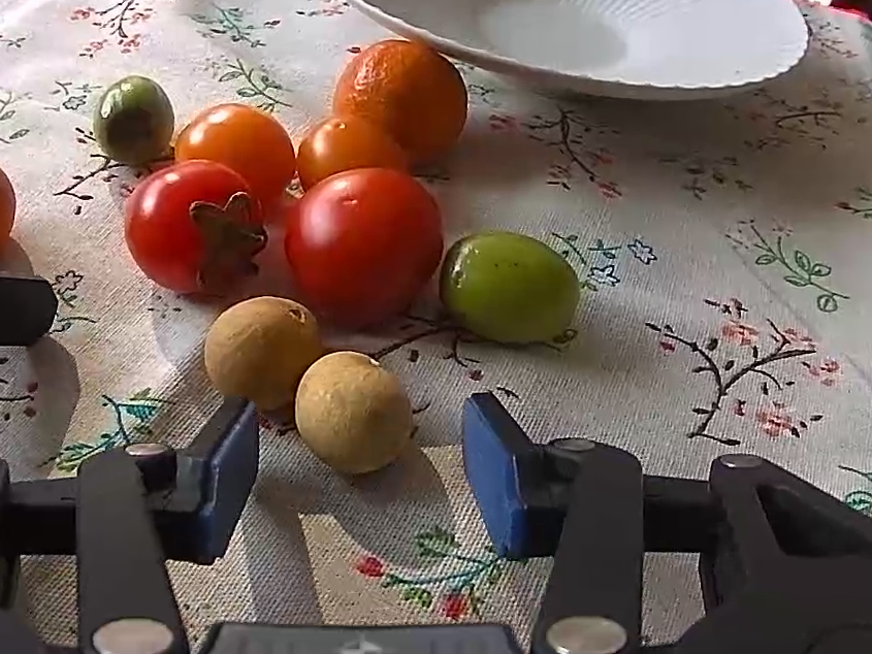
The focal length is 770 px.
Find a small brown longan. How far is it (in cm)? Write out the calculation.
Position in the image: (352, 412)
Opposite edges: (300, 378), (404, 450)
Size in pixels = √((404 − 300)² + (450 − 378)²) = 126 px
Real size ≈ 2.6 cm
Depth = focal length × real size / size in pixels = 770 × 2.6 / 126 = 15.9 cm
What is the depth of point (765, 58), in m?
0.25
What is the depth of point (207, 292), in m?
0.19
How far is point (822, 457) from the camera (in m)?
0.16
